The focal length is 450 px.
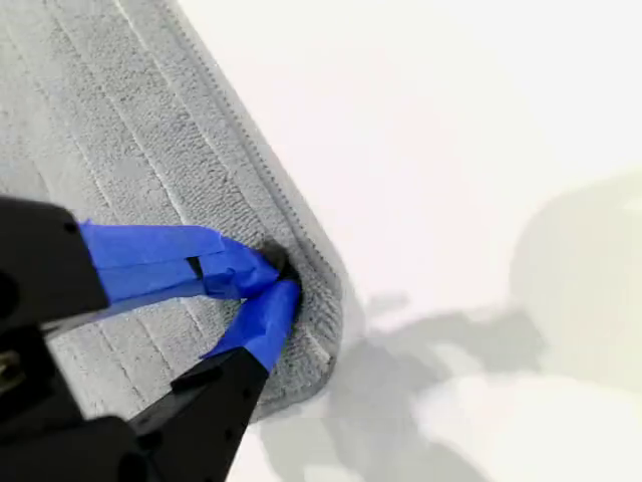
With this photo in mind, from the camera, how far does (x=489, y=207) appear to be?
0.388 ft

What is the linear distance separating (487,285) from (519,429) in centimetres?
4.4

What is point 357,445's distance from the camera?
0.15 meters

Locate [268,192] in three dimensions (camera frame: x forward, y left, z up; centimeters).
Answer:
(14.6, 1.8, 1.5)

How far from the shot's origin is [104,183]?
0.568ft

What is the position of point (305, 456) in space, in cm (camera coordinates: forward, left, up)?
(16.4, 0.7, -7.8)

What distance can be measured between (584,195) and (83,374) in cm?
20.6

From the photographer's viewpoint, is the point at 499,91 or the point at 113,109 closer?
the point at 499,91

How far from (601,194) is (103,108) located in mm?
163

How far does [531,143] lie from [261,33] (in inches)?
3.19

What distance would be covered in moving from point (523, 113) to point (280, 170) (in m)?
0.07

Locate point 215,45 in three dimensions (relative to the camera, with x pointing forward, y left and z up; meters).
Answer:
(0.141, 0.034, 0.060)

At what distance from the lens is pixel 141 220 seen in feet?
0.56

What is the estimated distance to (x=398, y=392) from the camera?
0.14 meters

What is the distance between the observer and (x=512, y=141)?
112 mm

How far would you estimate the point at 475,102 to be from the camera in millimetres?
113

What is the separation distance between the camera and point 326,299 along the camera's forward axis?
0.14m

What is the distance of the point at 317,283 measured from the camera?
145mm

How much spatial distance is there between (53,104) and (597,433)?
0.21m
